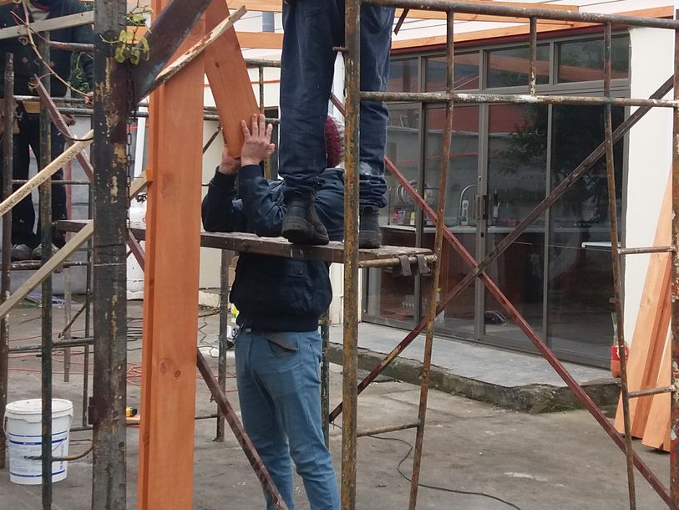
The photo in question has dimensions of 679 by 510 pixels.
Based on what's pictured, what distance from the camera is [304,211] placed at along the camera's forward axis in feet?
13.1

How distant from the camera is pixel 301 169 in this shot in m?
4.04

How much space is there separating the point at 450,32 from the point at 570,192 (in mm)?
5466

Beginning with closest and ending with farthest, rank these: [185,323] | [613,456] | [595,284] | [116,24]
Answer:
[116,24] < [185,323] < [613,456] < [595,284]

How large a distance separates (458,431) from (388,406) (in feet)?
3.28

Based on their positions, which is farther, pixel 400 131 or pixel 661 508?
pixel 400 131

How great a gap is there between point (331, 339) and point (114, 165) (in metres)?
7.96

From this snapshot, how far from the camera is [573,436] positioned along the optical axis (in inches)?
302

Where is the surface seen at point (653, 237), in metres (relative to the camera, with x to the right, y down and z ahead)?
(2.36, -0.13, 8.25)

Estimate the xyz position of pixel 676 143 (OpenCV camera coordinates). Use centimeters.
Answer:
(135, -44, 435)

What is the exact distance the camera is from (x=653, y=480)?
4513mm

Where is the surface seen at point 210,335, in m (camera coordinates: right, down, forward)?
(-1.40, 0.87, 12.31)

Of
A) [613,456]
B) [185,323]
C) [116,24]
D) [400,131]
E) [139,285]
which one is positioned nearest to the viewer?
[116,24]

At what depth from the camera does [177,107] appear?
423 cm

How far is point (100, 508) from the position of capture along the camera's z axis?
3.28 meters

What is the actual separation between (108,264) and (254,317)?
143 centimetres

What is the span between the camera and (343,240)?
422 centimetres

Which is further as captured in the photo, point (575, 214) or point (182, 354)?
point (575, 214)

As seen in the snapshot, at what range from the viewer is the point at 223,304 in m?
7.17

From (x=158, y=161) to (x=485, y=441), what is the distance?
4.03 metres

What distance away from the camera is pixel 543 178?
30.9 feet

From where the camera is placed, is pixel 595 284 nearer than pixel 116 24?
No

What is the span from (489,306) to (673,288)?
19.4ft
